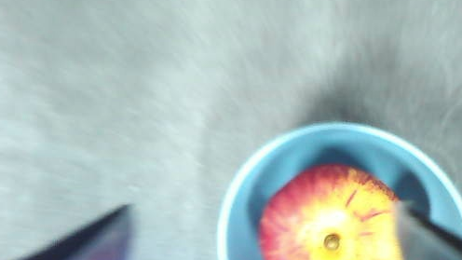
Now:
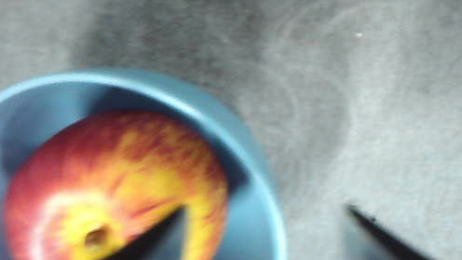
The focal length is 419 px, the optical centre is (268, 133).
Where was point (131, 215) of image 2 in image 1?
[361, 219]
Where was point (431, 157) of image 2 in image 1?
out of view
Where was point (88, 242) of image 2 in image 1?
[328, 241]
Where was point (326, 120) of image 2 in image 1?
out of view
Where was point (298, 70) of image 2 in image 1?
[455, 144]
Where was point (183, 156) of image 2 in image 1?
[387, 189]
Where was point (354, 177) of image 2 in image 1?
out of view
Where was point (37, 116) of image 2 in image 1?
[273, 171]
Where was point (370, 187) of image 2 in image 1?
out of view
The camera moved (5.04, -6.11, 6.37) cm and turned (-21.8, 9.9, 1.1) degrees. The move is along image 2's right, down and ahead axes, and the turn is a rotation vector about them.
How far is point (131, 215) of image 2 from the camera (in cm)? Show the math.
Same point in image 1: (361, 219)
Lens distortion: small
Without the rotation = (361, 219) rotated by (21.8, -9.9, -1.1) degrees = (286, 56)
Disparity in y = 56 - 215 = -159 px
Pixels from centre = 56 - 133 = -77 px
Depth = (focal length × move down - pixels from centre × move ahead) / disparity = (419 × (-6.11) - (-77) × 6.37) / (-159) = (-2560.09 - (-490.49)) / (-159) = -2069.6 / (-159) = 13.0 cm
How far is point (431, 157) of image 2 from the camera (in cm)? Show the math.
Same point in image 1: out of view, so can't triangulate
Depth ≈ 18.1 cm
